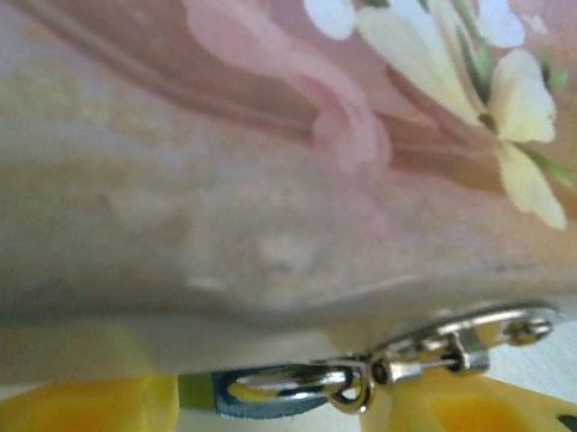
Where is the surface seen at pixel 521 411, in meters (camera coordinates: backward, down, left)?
(-0.068, 0.027, -0.032)

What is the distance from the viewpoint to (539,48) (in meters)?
0.057

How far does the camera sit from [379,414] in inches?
3.17

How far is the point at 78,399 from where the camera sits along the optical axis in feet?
0.230

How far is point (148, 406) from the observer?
7.1 cm

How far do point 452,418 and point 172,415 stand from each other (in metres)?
0.049

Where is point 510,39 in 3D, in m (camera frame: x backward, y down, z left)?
(-0.055, -0.021, -0.026)

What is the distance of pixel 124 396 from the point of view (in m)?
0.070

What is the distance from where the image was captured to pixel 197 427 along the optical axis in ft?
0.342

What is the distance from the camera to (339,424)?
12.3cm

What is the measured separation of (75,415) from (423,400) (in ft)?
0.171

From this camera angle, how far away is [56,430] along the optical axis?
0.071 meters
